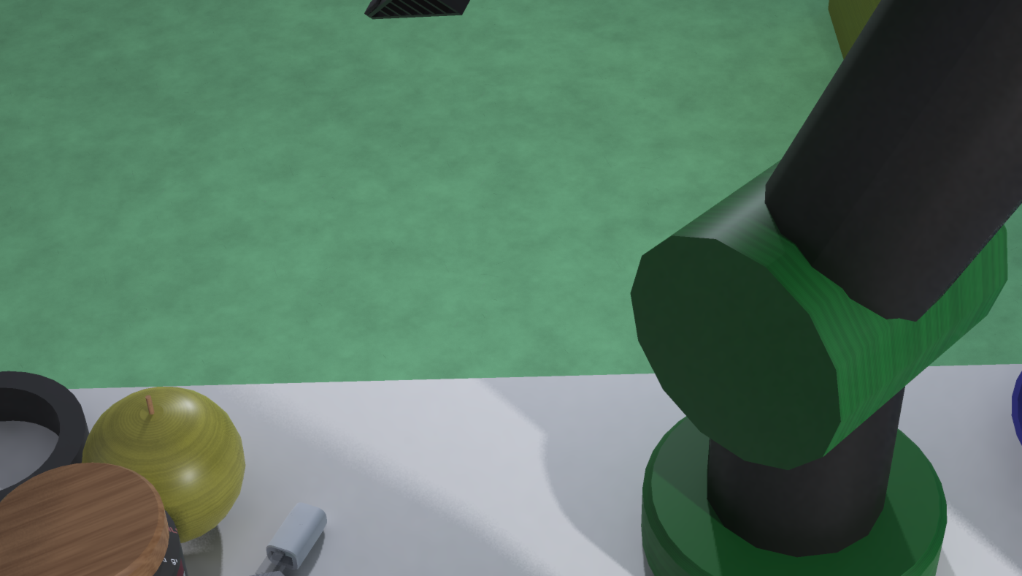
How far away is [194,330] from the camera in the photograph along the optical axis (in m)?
2.199

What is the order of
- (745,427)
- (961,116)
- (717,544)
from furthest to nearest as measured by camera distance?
(717,544)
(745,427)
(961,116)

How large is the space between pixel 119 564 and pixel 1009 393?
475mm

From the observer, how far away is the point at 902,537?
2.427 feet

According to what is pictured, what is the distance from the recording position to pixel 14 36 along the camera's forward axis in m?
2.785

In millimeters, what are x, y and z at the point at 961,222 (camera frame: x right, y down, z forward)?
(159, -23, 577)

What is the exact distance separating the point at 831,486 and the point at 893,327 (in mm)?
102

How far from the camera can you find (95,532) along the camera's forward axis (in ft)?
2.092

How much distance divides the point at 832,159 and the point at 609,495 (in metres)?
0.275

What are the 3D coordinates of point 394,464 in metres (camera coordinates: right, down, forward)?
(-0.059, 0.089, 0.831)

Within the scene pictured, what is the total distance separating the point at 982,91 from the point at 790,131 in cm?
201.5

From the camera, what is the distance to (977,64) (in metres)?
0.520

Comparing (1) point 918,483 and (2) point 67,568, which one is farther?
(1) point 918,483

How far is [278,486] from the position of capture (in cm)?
82.1

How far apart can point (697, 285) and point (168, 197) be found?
1.876 m

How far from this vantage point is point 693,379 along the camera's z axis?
68.0cm

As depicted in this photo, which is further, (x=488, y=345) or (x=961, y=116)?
(x=488, y=345)

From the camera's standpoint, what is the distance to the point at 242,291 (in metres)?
2.258

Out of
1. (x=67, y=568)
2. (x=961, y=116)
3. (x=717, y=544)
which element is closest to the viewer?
(x=961, y=116)

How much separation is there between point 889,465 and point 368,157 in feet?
5.979

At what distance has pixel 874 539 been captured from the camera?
2.425 feet

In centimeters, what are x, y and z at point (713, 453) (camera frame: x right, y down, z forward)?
(9.1, 7.4, 73.7)

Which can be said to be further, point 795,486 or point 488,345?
point 488,345
